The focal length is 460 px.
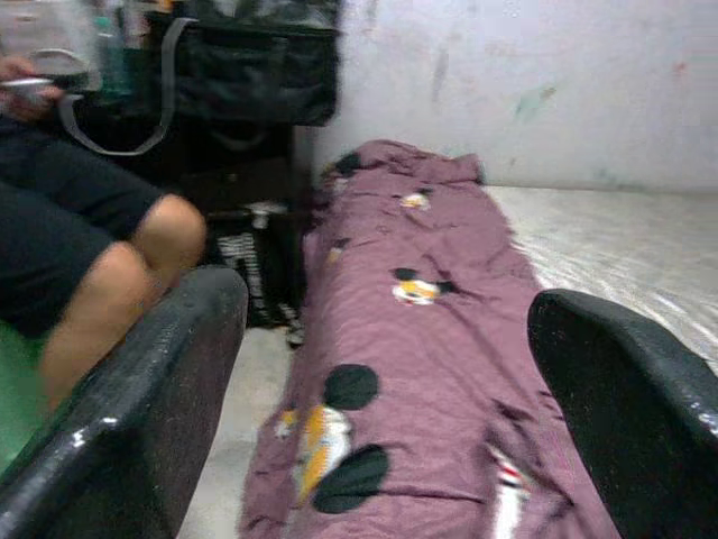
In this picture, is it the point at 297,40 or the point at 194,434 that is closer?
the point at 194,434

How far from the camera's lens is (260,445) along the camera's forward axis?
103.3cm

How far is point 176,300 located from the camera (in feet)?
0.258

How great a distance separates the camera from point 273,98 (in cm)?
104.6

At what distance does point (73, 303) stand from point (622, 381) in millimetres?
732

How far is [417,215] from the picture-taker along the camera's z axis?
117.1 cm

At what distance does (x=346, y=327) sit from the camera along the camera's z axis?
0.774 meters

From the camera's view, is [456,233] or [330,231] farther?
[330,231]

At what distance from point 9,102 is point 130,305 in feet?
1.574

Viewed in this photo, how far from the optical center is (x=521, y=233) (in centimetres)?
119.0

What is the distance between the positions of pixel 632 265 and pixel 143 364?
1.179 metres

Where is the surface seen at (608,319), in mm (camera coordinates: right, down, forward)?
(42, 9, 78)

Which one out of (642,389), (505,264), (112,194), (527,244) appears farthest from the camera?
(527,244)

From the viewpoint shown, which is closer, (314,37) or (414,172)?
(314,37)

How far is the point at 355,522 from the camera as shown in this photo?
455 millimetres

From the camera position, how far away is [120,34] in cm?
116.7

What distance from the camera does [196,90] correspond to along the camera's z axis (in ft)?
3.403

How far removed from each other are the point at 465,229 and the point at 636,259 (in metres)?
0.408

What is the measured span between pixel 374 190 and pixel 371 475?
3.027 ft

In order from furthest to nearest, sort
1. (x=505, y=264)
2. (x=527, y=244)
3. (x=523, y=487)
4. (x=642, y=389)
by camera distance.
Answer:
(x=527, y=244) → (x=505, y=264) → (x=523, y=487) → (x=642, y=389)

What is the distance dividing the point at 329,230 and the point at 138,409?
4.060ft

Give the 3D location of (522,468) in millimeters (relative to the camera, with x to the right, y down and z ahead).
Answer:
(161, 205, 459)

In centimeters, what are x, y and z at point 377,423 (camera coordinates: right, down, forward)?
(1.8, 19.8, 57.3)
